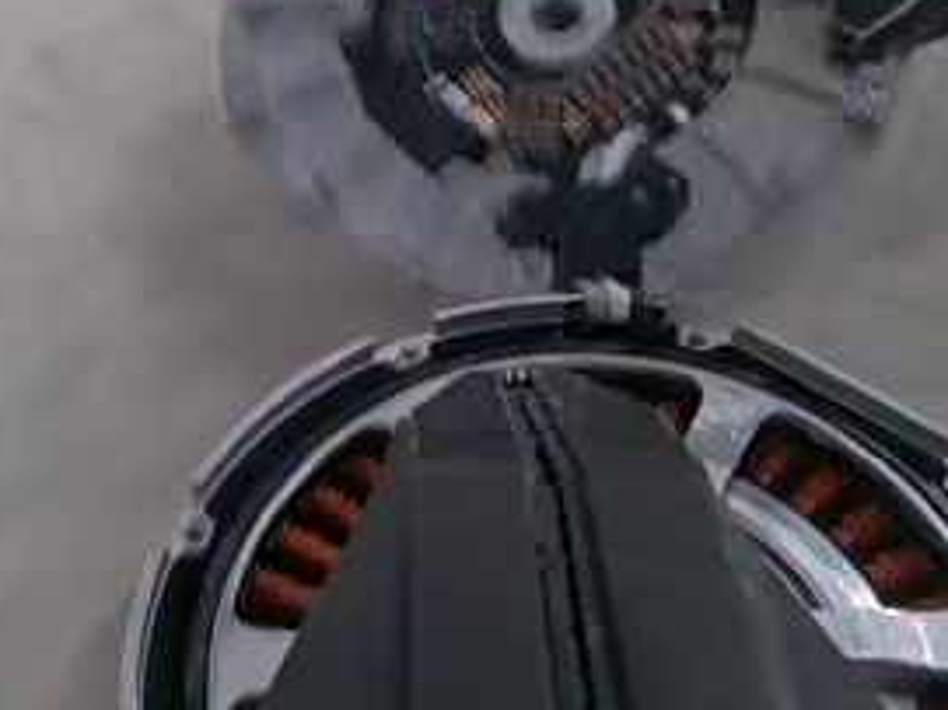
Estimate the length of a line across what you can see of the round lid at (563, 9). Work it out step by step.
Real size ~ 7.9 cm
Endpoints: (223, 17), (832, 4)
Apparent size = sqrt((832 - 223)**2 + (17 - 4)**2) = 609 px
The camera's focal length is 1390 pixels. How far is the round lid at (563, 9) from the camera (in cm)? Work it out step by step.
Depth = focal length * real size / apparent size = 1390 * 7.9 / 609 = 18.0 cm
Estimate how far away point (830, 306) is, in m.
0.20
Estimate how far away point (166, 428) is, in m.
0.18
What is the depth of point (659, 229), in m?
0.17
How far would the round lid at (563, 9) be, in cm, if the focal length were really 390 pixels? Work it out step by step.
Depth = focal length * real size / apparent size = 390 * 7.9 / 609 = 5.1 cm
